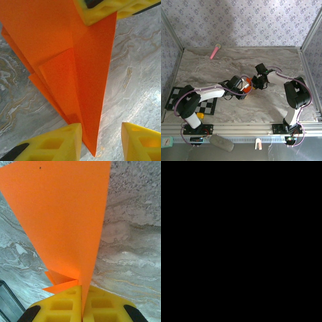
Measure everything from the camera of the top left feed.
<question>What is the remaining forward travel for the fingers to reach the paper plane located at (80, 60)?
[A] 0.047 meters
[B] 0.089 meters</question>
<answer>A</answer>
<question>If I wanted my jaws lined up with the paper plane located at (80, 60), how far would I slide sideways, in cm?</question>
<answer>1.8 centimeters to the left</answer>
